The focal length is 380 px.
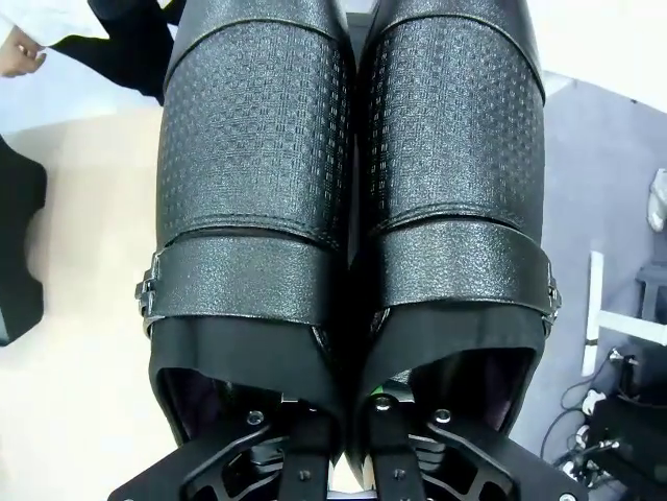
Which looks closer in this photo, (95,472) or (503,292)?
(503,292)

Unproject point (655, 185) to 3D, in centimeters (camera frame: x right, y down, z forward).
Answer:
(141.1, -32.0, 120.7)

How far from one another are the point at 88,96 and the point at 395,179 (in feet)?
1.276

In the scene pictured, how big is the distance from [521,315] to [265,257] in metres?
0.073

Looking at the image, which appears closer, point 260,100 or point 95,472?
point 260,100

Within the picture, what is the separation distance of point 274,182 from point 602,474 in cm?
182.3

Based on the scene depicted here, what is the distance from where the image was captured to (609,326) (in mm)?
1095

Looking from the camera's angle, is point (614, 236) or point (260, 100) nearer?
point (260, 100)

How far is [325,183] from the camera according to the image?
0.374ft

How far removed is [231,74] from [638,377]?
1658 mm

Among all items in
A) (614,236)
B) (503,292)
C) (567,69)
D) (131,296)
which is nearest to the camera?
(503,292)

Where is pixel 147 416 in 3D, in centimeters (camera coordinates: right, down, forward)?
(-18.6, 15.8, 32.2)

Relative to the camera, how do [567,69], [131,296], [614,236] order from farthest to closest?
[614,236], [567,69], [131,296]

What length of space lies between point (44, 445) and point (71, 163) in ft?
1.094

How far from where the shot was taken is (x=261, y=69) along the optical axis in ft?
0.350

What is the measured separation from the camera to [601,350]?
3.999ft

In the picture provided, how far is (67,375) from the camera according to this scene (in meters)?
0.318

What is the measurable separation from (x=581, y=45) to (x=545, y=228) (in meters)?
0.974

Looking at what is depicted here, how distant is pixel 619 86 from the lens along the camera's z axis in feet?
1.183

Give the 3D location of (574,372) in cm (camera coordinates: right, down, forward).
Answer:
(93.8, 44.4, 121.9)

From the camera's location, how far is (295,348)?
100mm

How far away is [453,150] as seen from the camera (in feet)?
0.342

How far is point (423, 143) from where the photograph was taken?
0.107 metres
